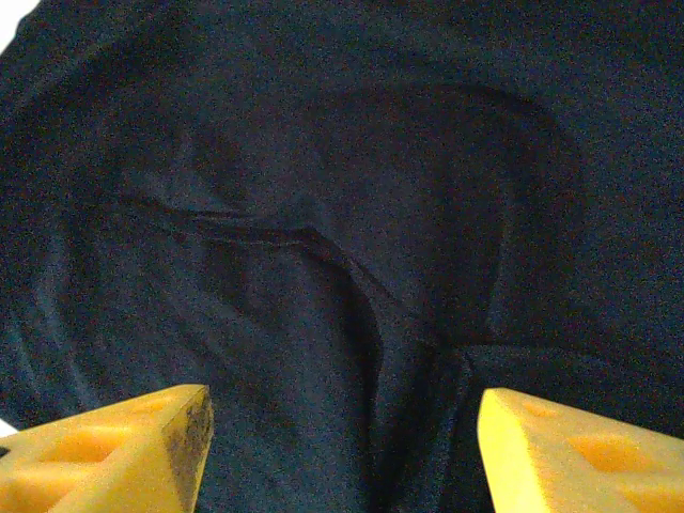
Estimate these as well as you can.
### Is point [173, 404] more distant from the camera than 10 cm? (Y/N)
N

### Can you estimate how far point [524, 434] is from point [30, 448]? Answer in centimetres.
8.0 cm

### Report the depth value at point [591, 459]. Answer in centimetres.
7.3 cm

